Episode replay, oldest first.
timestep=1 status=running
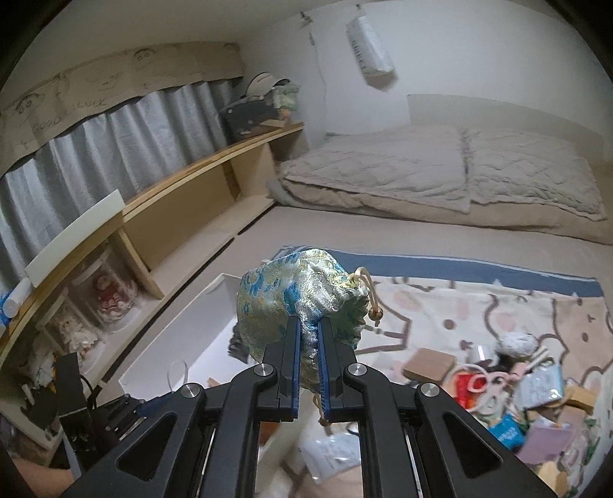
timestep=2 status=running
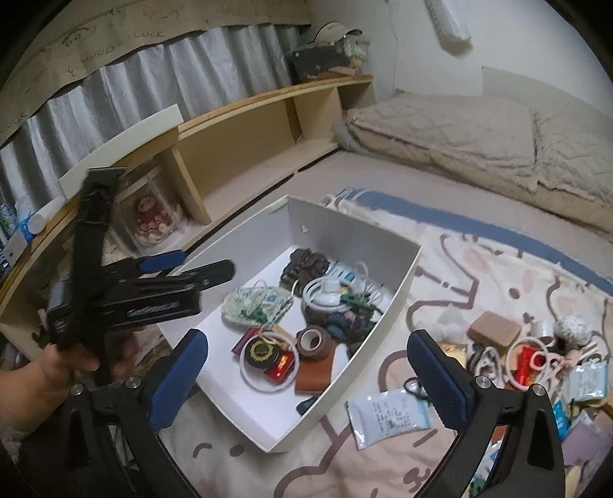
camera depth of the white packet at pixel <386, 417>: 22 centimeters
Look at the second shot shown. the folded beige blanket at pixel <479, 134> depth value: 53 centimeters
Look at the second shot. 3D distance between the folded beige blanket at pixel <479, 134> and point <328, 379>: 82 centimeters
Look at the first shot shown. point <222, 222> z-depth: 93 centimeters
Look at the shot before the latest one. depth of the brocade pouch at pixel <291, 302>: 13 centimeters
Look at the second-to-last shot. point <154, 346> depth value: 32 centimeters
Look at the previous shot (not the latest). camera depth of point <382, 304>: 46 centimeters
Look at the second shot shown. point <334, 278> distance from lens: 39 centimeters
